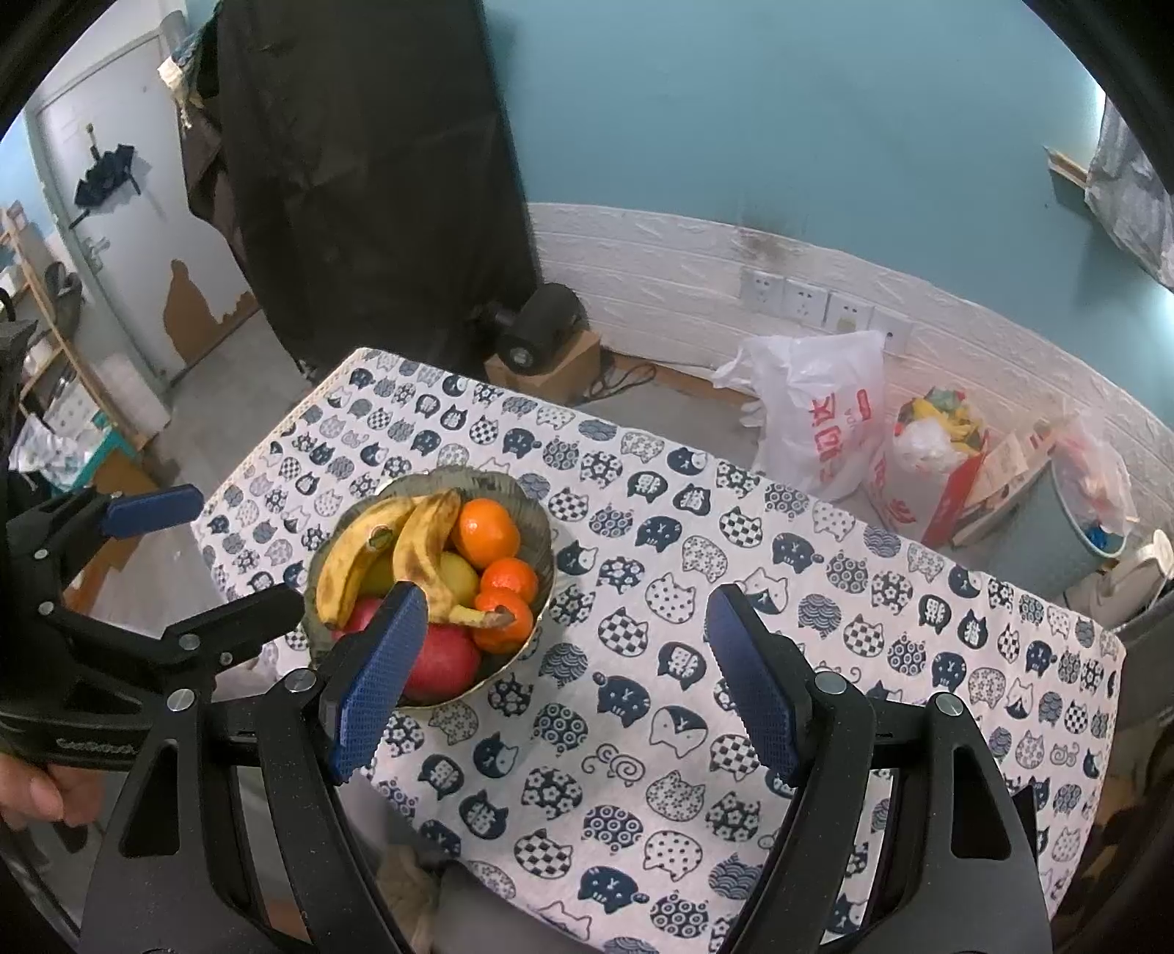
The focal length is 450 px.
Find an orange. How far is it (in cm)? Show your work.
Position in the image: (486, 534)
Edges: (457, 549), (509, 517)
Span in the image = √((509 - 457)² + (549 - 517)²) = 61 px
Real span ≈ 5.2 cm
Depth = focal length · real span / span in the image = 450 · 5.2 / 61 = 38.4 cm
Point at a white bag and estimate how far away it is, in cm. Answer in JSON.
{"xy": [817, 389], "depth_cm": 66.6}
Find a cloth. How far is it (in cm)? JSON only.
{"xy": [564, 780], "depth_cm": 26.8}
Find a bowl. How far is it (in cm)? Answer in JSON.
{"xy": [470, 481], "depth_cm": 43.7}
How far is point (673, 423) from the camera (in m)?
0.99
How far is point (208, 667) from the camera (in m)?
0.09
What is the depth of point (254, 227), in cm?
59.1
